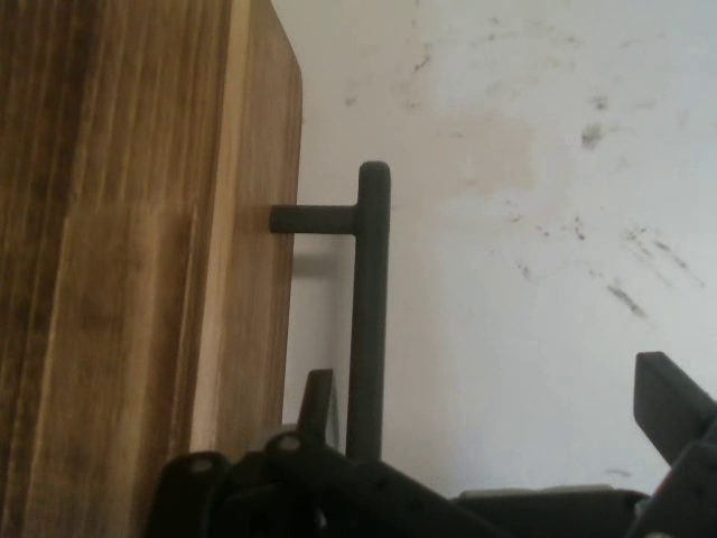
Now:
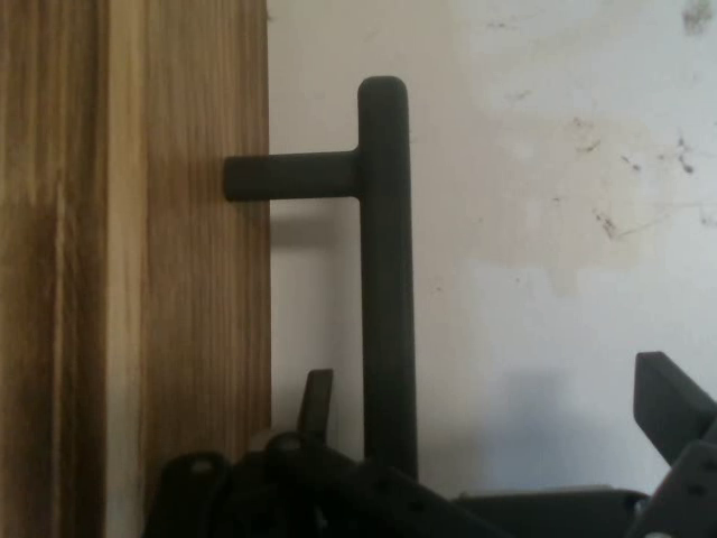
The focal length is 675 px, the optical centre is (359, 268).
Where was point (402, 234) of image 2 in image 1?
[382, 259]
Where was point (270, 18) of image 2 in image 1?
[304, 121]
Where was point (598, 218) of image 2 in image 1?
[519, 266]
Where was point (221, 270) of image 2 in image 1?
[264, 275]
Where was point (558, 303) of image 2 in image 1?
[490, 323]
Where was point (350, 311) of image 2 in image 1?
[344, 322]
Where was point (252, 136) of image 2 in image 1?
[288, 193]
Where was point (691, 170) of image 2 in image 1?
[583, 238]
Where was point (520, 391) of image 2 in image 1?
[461, 384]
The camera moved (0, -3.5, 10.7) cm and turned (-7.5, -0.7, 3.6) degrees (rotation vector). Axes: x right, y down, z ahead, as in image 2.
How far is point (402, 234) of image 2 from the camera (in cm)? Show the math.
Same point in image 1: (382, 259)
Lens distortion: small
Without the rotation = (382, 259) rotated by (7.5, 0.7, -3.6) degrees = (387, 168)
Disparity in y = 168 - 234 = -66 px
Pixels from centre = 168 - 268 = -100 px
Depth = (focal length × move down - pixels from centre × move ahead) / disparity = (675 × (-3.5) - (-100) × 10.7) / (-66) = (-2362.5 - (-1070)) / (-66) = -1292.5 / (-66) = 19.6 cm
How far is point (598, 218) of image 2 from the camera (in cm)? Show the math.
Same point in image 1: (519, 266)
Lens distortion: small
Without the rotation = (519, 266) rotated by (7.5, 0.7, -3.6) degrees = (526, 167)
Disparity in x = 526 - 598 = -72 px
Pixels from centre = 526 - 359 = 167 px
Depth = (focal length × move right - pixels from centre × move ahead) / disparity = (675 × 0 - 167 × 10.7) / (-72) = (0 - 1786.9) / (-72) = -1786.9 / (-72) = 24.8 cm
